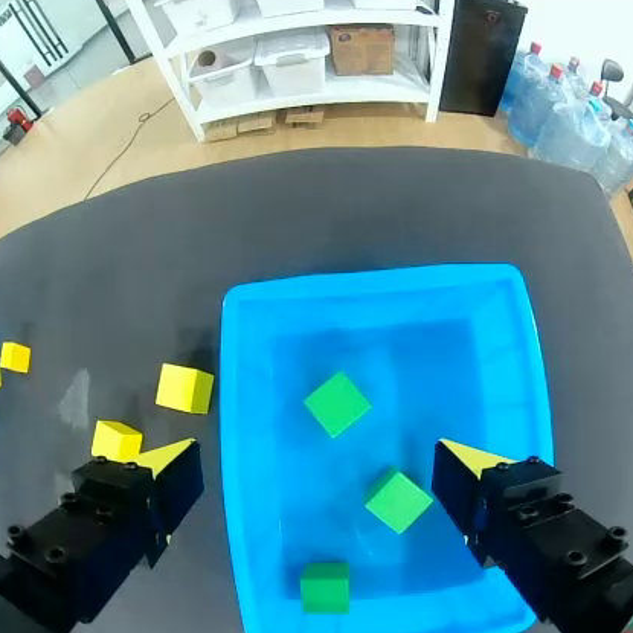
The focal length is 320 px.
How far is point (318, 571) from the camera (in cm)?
17.2
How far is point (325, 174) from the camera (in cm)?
27.5
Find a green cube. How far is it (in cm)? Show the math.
Location: (337, 403)
Opposite edges: (317, 420), (356, 388)
Span in the image = √((356 − 317)² + (420 − 388)²) = 50 px
Real span ≈ 2.9 cm
Depth = focal length × real span / span in the image = 320 × 2.9 / 50 = 18.6 cm
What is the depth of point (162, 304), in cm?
25.4
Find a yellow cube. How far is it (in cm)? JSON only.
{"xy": [185, 388], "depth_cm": 20.2}
